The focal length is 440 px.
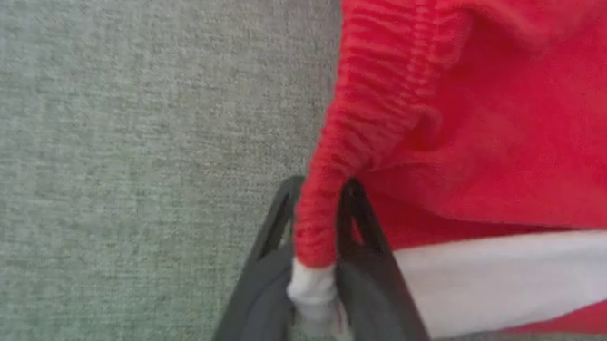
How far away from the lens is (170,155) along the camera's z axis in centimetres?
12.1

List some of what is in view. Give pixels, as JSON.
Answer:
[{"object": "elastic waistband", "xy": [386, 45]}]

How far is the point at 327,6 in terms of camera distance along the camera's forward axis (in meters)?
0.142

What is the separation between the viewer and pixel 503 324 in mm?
126

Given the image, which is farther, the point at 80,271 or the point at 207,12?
the point at 207,12

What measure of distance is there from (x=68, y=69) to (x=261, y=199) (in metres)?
0.061

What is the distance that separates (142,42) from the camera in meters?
0.126

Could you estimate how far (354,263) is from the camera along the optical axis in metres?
0.079

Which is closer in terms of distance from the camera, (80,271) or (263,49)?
(80,271)

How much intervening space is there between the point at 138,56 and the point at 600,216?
145 millimetres

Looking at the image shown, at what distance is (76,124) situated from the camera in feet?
0.387

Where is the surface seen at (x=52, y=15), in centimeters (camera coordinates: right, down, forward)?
(-6.8, -4.2, 12.3)

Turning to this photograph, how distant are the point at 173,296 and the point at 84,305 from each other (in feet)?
0.067

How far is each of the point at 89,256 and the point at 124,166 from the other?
0.024 meters

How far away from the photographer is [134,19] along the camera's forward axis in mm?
127

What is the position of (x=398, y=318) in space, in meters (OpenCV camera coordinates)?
(0.014, 0.022, 0.066)

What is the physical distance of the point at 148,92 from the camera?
0.124 metres
